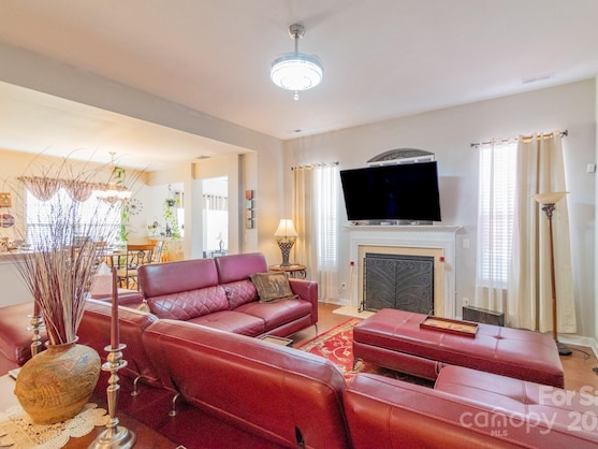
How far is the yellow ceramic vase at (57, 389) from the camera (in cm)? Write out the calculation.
Opposite edges: (15, 380), (98, 380)
Actual span ≈ 25.6 cm
Span in the image = 98 − 15 = 83 px
Focal length ≈ 310 px
Depth = focal length × actual span ÷ span in the image = 310 × 25.6 ÷ 83 = 95.6 cm
